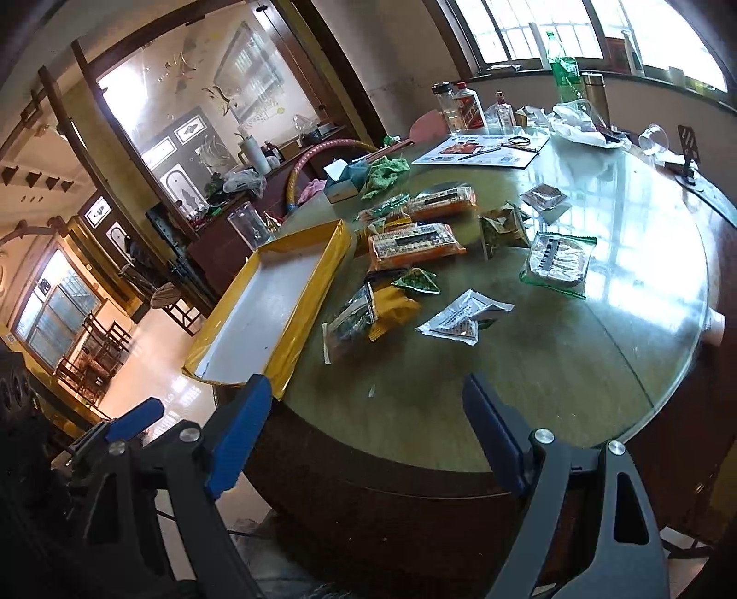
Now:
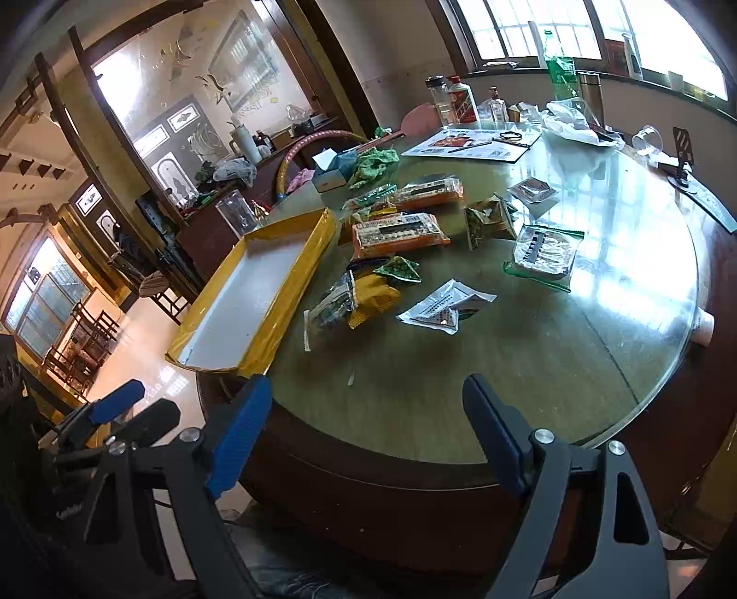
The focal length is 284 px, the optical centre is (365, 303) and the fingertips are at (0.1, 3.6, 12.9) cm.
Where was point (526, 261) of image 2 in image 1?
[542, 269]
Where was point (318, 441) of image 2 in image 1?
[339, 453]
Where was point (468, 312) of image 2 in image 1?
[487, 322]
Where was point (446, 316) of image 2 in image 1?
[465, 327]
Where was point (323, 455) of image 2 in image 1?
[344, 467]
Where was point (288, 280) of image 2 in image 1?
[305, 293]
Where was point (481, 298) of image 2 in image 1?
[499, 308]
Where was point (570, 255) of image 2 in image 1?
[584, 261]
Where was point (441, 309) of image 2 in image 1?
[461, 320]
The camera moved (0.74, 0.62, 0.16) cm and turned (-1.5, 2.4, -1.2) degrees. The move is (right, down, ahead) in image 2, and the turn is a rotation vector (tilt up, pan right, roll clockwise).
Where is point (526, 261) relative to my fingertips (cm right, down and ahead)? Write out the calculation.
Match in image 1: (542, 269)
Lens distortion: too large to triangulate
Depth by eye ≈ 25.9 cm
Right of the camera ≈ 16.7 cm
Down from the camera ≈ -4.5 cm
Offset = (right, down, depth) − fingertips = (16.7, -4.5, 25.9) − (0.1, 3.6, 12.9) = (16.6, -8.1, 13.0) cm
Is that point where the fingertips would close? no
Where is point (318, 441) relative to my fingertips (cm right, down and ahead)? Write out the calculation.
Match in image 1: (339, 453)
Lens distortion: too large to triangulate
Depth by eye ≈ 26.2 cm
Right of the camera ≈ -4.9 cm
Down from the camera ≈ 14.0 cm
Offset = (right, down, depth) − fingertips = (-4.9, 14.0, 26.2) − (0.1, 3.6, 12.9) = (-5.0, 10.4, 13.3) cm
Is that point where the fingertips would close? no
